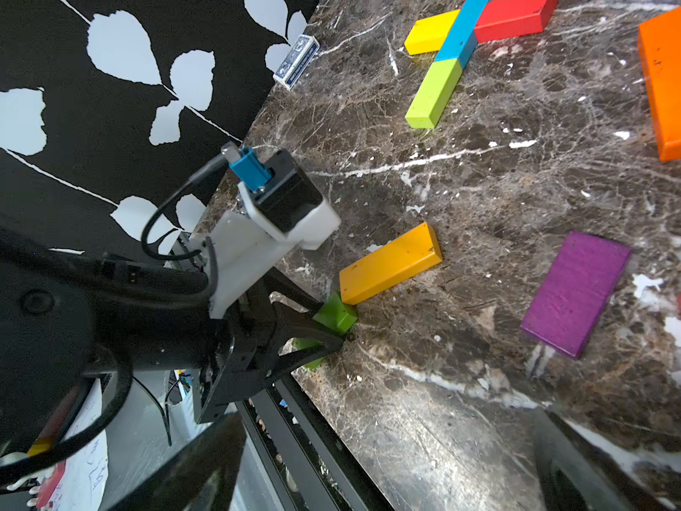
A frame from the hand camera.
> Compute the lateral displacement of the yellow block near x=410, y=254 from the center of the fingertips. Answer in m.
0.020m right
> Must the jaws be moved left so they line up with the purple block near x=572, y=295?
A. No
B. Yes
A. No
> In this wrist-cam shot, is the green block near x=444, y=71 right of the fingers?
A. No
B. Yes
B. Yes
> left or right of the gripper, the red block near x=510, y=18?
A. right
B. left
A. right
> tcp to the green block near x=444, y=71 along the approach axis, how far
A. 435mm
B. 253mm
B. 253mm
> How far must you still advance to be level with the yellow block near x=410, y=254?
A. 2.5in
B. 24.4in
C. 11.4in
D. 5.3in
D. 5.3in
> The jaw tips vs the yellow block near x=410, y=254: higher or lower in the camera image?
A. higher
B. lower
B. lower
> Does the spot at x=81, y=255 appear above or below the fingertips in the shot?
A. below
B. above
B. above
